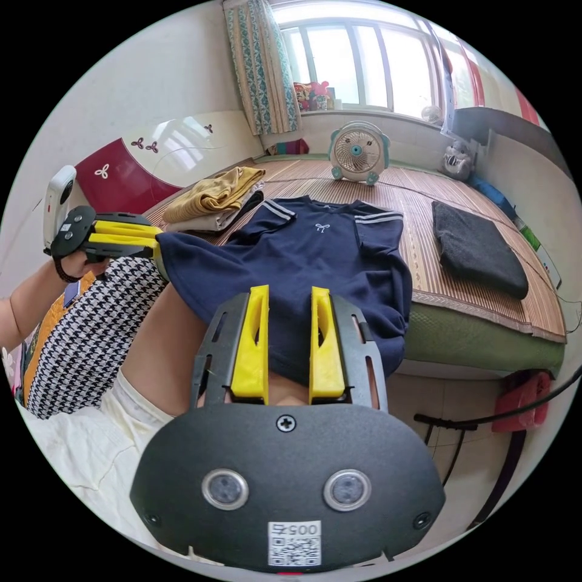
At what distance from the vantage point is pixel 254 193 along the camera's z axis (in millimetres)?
634

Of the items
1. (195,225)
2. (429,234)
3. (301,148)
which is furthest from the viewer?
(301,148)

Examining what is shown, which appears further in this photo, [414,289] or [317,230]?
[317,230]

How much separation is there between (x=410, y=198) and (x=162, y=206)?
137.8 cm

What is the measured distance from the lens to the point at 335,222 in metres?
0.505

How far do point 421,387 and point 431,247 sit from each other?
0.646 meters

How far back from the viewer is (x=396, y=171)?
0.919m

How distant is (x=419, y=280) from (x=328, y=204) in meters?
0.431

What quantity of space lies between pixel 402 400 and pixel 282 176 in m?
1.451

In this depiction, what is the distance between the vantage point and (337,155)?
687 mm

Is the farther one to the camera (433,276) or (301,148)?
(301,148)

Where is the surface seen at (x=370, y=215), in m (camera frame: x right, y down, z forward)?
(0.250, -0.255, 0.480)

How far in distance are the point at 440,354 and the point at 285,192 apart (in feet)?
2.776

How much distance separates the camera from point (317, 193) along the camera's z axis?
0.669 metres

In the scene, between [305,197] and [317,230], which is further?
[305,197]

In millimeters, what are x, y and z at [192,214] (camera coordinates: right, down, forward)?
(-333, -265, 465)

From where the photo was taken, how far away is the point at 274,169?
115.0 centimetres

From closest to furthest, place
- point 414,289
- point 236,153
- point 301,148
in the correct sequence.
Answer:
1. point 414,289
2. point 236,153
3. point 301,148

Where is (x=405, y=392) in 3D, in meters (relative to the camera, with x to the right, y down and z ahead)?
(0.518, 0.451, 0.602)

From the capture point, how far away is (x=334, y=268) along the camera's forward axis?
389mm

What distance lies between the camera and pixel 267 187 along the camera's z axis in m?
0.859

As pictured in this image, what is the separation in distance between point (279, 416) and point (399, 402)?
84.9cm

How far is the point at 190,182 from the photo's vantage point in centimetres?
94.4
